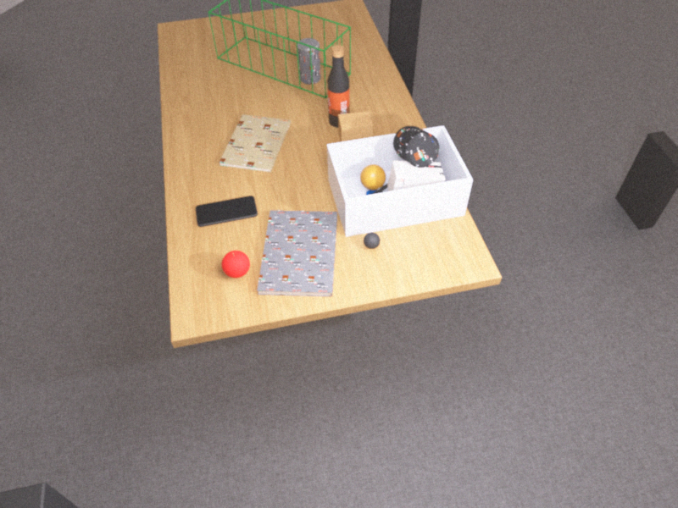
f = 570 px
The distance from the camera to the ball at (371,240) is 131 centimeters.
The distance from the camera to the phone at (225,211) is 141 centimeters.
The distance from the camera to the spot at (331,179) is 142 centimeters.
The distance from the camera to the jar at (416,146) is 132 centimeters.
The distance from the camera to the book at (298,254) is 131 centimeters.
